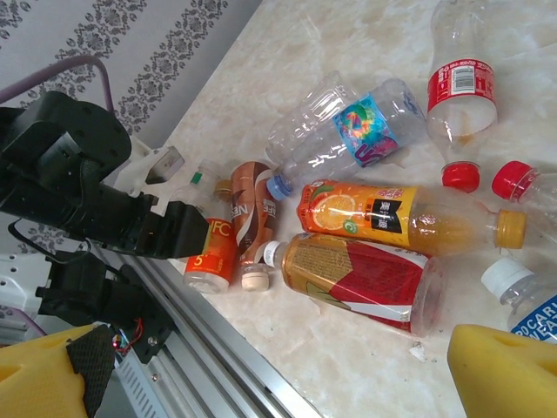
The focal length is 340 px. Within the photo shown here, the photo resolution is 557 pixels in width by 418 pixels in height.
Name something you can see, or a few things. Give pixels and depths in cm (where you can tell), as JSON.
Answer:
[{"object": "orange juice bottle", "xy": [392, 213], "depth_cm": 30.4}, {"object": "red-and-gold bottle", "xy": [357, 279], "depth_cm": 29.0}, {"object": "blue-labelled clear bottle", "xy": [348, 131]}]

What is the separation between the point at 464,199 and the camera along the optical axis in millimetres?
292

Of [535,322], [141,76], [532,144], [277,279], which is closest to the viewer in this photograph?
[535,322]

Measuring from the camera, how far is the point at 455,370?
91 mm

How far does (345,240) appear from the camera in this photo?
323 mm

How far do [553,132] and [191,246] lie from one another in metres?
0.37

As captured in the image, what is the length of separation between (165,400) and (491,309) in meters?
0.39

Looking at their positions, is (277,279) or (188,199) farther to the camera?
(188,199)

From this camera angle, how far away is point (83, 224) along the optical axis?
31.1cm

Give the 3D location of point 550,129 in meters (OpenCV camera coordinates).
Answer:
(0.254, -0.078, 0.316)

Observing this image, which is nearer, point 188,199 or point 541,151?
point 541,151

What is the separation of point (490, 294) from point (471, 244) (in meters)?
0.05

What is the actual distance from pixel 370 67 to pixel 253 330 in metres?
0.39

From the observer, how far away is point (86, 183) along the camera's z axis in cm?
26.7

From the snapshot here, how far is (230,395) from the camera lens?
38.8 centimetres

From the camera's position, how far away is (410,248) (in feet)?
0.99

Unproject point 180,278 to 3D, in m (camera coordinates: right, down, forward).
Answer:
(-0.150, 0.100, 0.523)

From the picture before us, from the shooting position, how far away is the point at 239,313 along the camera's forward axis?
0.43 m
